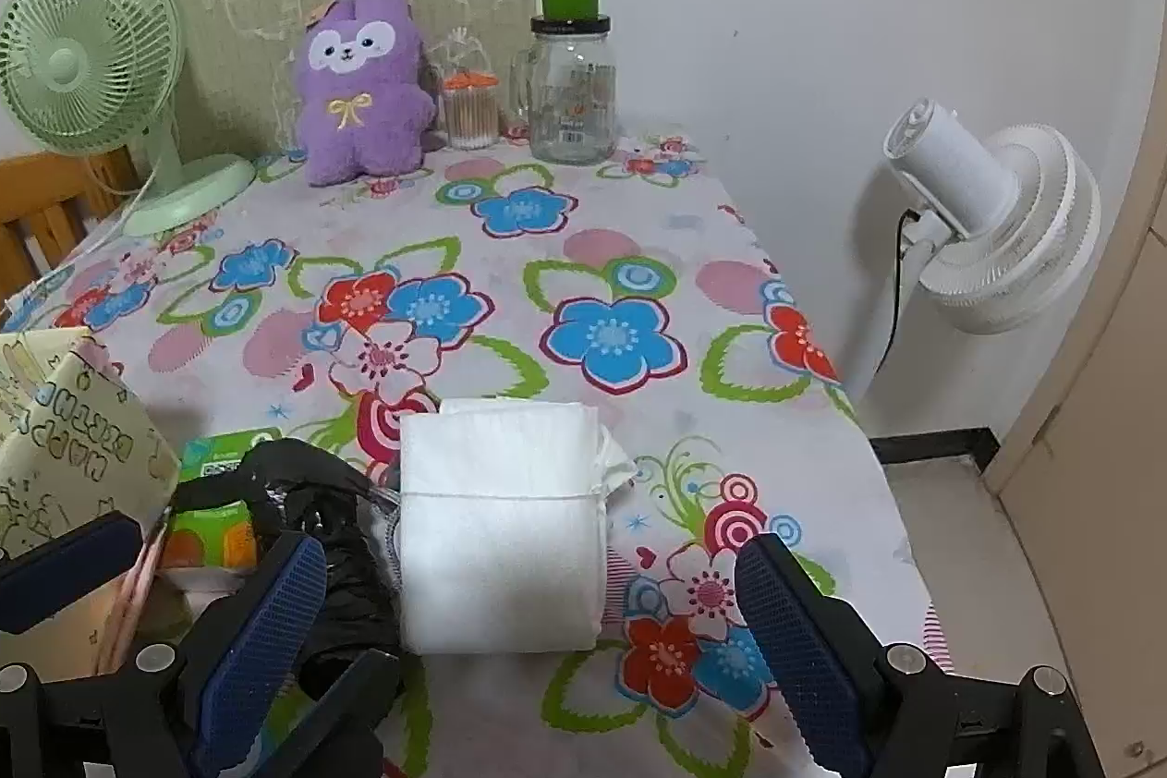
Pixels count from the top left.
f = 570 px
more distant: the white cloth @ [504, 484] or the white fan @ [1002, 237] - The white fan
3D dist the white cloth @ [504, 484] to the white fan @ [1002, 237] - 0.61 m
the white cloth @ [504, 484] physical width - 0.07 m
